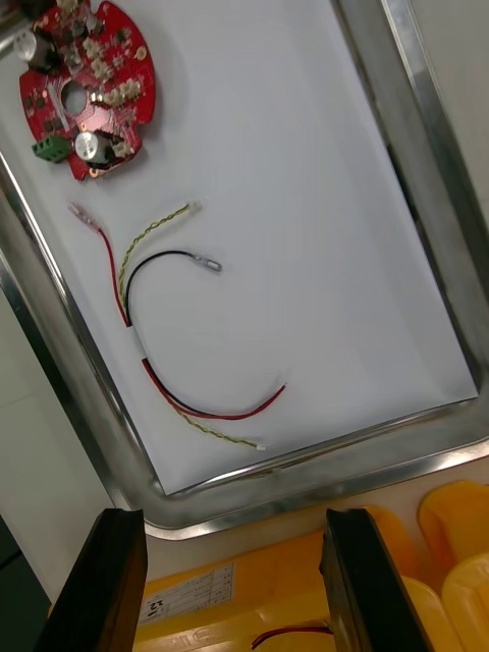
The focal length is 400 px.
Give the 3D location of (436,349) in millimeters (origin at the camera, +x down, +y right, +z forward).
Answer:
(14, 118, 235)

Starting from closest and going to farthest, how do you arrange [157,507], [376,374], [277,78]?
[277,78]
[376,374]
[157,507]

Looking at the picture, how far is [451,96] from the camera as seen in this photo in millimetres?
209

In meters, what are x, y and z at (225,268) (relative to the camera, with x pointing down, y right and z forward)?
(-0.035, -0.006, 0.245)

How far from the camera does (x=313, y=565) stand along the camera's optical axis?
239 millimetres

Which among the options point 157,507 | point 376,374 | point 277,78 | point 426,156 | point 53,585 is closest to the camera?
point 426,156

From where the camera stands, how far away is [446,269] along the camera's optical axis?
8.62 inches

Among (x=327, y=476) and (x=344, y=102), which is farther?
(x=327, y=476)

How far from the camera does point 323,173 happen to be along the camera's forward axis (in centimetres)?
22.5

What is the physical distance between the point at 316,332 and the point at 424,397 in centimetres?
7.6

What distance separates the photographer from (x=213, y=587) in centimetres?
26.3

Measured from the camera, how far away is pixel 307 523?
0.907 ft

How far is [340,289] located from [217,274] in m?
0.074

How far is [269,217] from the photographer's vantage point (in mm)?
235

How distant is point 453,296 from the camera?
0.732 feet

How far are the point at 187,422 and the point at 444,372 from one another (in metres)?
0.163

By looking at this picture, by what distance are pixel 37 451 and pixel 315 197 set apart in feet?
0.880

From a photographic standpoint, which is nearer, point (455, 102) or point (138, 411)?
point (455, 102)

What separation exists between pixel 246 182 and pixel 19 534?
1.060 feet

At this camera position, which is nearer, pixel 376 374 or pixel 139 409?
pixel 376 374

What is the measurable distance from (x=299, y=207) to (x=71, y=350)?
0.545 ft

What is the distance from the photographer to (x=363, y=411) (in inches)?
9.83

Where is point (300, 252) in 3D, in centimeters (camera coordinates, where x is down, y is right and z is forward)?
(-4.3, 3.8, 23.6)
